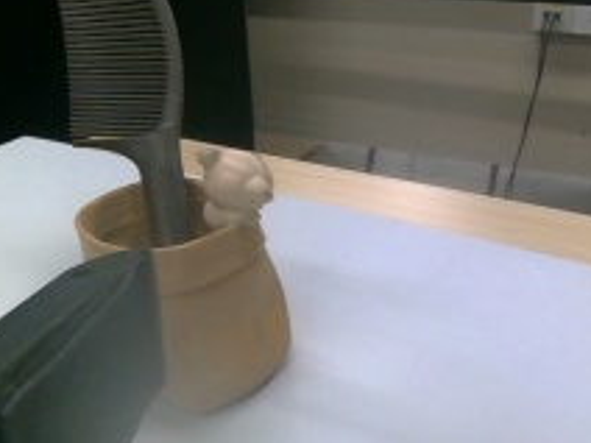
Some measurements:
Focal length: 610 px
[INFO] more remote of the point at (285, 20) and the point at (355, 160): The point at (355, 160).
[INFO] the point at (126, 232) depth value: 29 cm.
[INFO] the point at (227, 338) camera range: 25 cm.
[INFO] viewer distance to the point at (255, 316): 26 cm.
[INFO] Distance (the point at (126, 232), the point at (224, 366)): 8 cm.
[INFO] line length the point at (241, 413) to the point at (355, 160): 191 cm.
[INFO] the point at (241, 413) z distance from camera: 26 cm.
